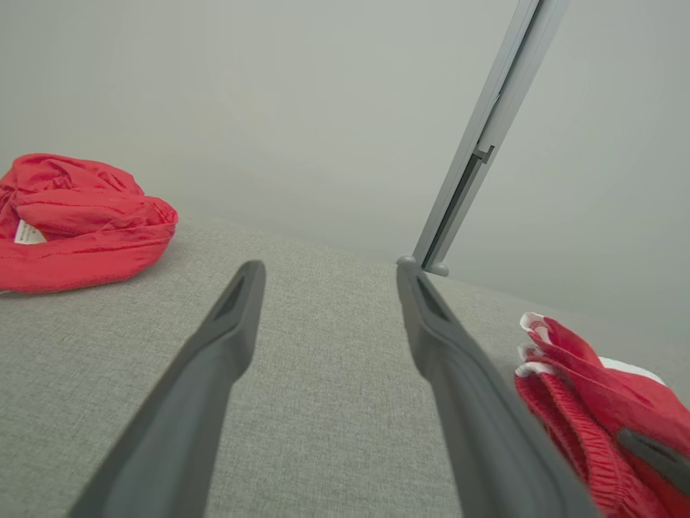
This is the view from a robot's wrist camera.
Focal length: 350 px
Is the surface at [15, 396] nearer to the point the photo was taken from than the surface at [341, 227]? Return a boolean. -> True
How far is the surface at [560, 242] beyond the surface at [668, 47] as seen from the camera? A rough figure will do. Reply in plain English. -> 0.18 meters farther.
Figure out whether the surface at [590, 50] or the surface at [563, 417] is nearer the camera. Reply in plain English. -> The nearer one is the surface at [563, 417].
Quick one: depth of the surface at [459, 287]? A rough figure will do. Reply in plain English. -> It's about 0.45 meters away.
Between the surface at [341, 227] and the surface at [560, 242], what's the distance? A rough figure will do. Reply in plain English. -> My estimate is 0.46 meters.
